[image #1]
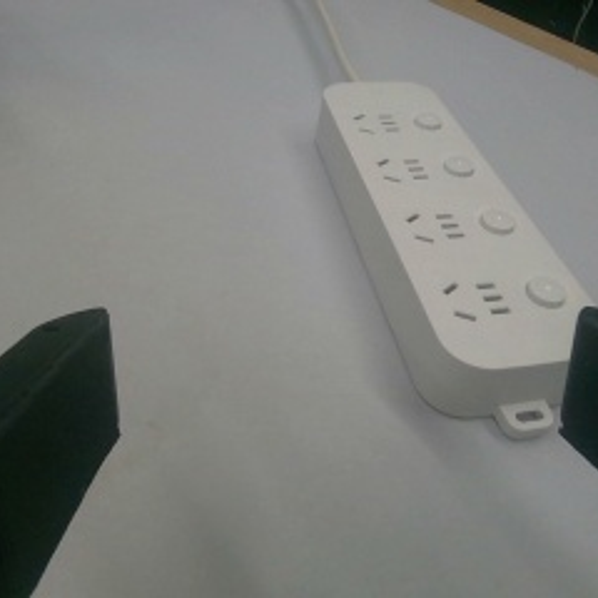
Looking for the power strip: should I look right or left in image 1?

right

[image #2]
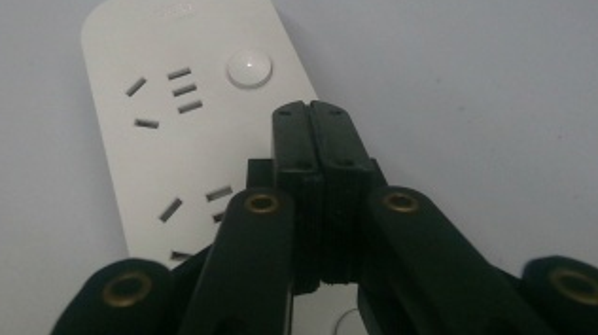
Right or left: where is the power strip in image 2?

left

